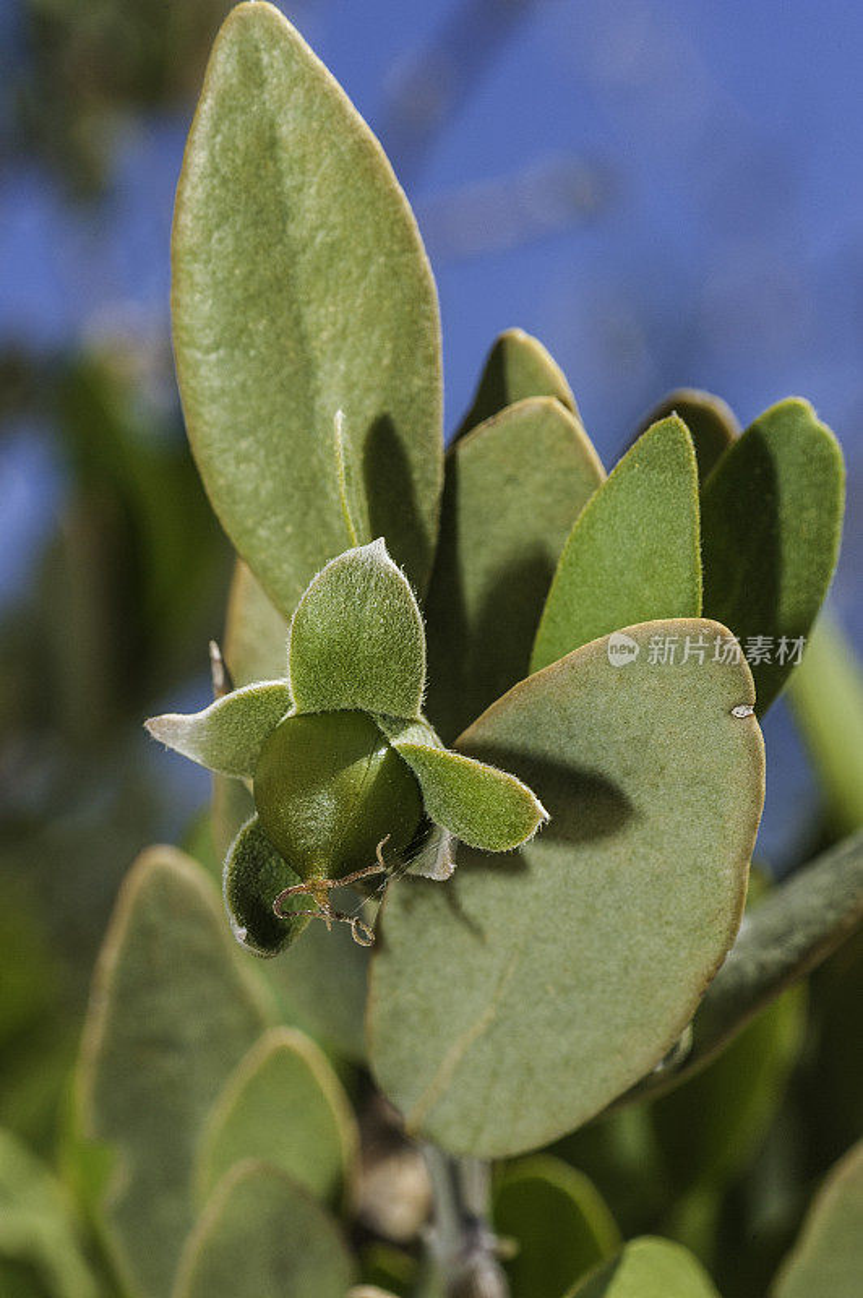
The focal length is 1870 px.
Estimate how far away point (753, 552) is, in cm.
12.4
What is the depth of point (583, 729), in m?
0.112
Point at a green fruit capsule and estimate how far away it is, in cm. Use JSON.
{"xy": [333, 794], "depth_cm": 10.7}
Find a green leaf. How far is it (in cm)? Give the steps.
Position in the image: (573, 902)
Edge pixels: (446, 1146), (724, 630)
Apparent size = √((724 - 446)² + (1146 - 630)²) = 586 px
Actual size ≈ 3.7 cm
Distance = focal length × actual size / apparent size = 1870 × 3.7 / 586 = 11.8 cm
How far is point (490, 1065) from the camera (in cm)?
12.4
